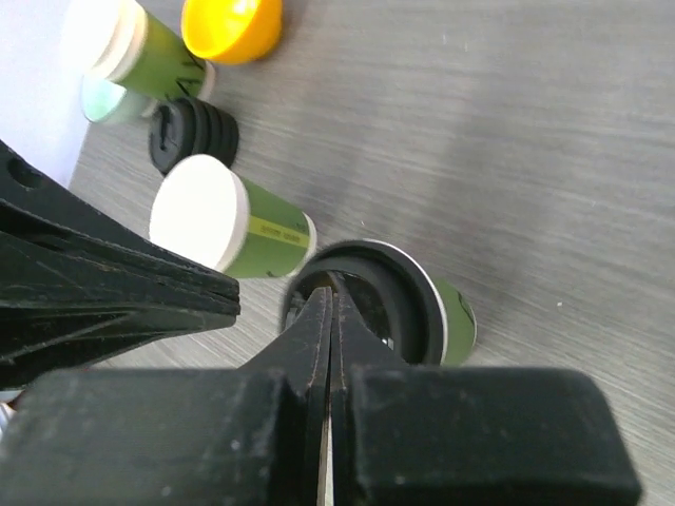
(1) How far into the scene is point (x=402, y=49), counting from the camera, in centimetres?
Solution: Approximately 34.0cm.
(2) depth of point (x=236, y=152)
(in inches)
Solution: Its depth is about 17.0in.
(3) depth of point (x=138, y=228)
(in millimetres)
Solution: Around 513mm.
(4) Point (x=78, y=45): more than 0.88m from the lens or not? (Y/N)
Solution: N
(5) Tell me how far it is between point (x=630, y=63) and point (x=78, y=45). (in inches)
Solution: Roughly 17.9in.
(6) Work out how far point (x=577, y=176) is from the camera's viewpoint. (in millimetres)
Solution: I'd say 257mm.
